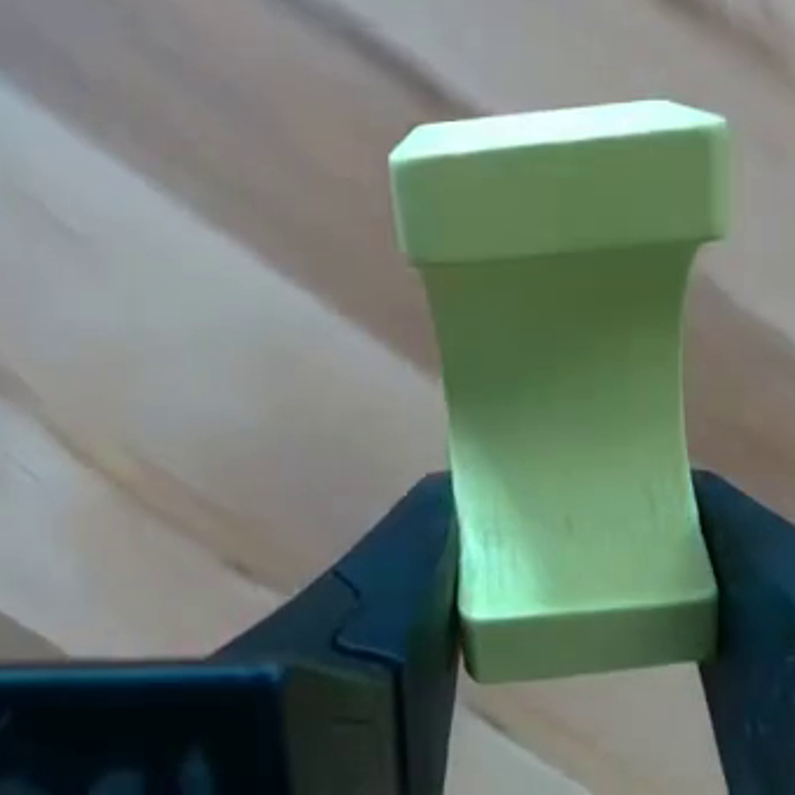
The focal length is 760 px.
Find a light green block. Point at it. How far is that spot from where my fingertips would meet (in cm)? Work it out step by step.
Where the fingertips would meet: pixel (570, 504), depth ≈ 10.9 cm
Light green block: pixel (562, 202), depth ≈ 7.7 cm
Ahead = object depth − fingertip depth = 7.7 − 10.9 = -3.2 cm
Right of the fingertips ≈ -0.4 cm
Down from the fingertips ≈ -3.6 cm
Straight-line distance = √(ahead² + right² + down²) = √((-3.2)² + (-0.4)² + (-3.6)²) = 4.8 cm
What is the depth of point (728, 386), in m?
0.141
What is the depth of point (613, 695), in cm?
15.1
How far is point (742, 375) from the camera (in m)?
0.140
